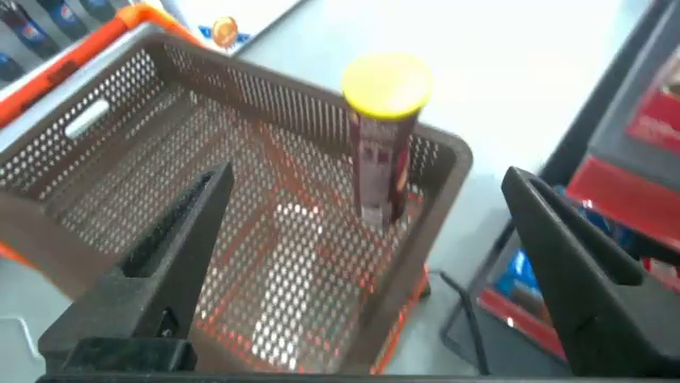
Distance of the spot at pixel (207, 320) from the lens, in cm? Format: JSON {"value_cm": 41.7}
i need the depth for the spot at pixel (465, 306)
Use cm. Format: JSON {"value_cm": 104.1}
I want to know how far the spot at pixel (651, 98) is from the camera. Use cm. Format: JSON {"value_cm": 29.3}
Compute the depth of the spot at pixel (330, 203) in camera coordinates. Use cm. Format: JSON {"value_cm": 47.7}
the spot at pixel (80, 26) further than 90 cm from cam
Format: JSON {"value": true}
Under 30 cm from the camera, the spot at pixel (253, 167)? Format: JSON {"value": false}
